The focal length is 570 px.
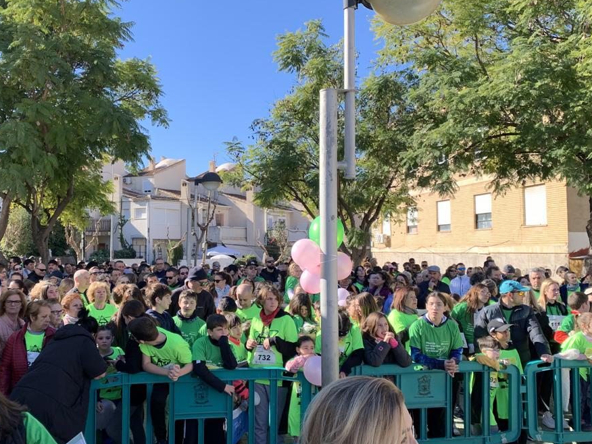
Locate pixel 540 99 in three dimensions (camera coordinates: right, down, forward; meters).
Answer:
(5.74, -2.89, 13.95)

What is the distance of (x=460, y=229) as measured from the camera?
2963cm

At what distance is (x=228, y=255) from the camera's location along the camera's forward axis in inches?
1431

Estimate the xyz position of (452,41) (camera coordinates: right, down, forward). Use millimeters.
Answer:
(4769, -5526, 17973)

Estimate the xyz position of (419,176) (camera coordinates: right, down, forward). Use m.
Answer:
(3.45, -1.27, 16.47)

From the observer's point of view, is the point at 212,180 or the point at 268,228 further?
the point at 268,228

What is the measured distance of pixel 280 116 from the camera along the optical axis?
17.7 meters

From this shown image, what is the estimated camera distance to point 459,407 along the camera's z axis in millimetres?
6990

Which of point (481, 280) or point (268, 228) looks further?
point (268, 228)

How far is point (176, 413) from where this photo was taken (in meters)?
4.84

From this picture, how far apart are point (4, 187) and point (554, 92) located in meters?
13.4

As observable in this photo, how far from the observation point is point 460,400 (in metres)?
6.90

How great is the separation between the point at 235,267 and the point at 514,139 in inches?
333

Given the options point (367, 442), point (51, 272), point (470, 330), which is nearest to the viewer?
point (367, 442)

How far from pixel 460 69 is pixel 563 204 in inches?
440

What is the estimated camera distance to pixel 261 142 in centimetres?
1790

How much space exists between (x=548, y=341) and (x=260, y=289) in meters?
3.34

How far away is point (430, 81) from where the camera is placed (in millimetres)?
15703

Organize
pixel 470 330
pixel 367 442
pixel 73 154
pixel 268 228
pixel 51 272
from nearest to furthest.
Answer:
pixel 367 442, pixel 470 330, pixel 51 272, pixel 73 154, pixel 268 228

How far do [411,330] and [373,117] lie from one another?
12.1 metres

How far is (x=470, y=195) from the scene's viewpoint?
2917cm

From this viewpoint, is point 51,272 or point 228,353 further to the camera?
point 51,272

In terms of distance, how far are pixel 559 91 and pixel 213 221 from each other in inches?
1779
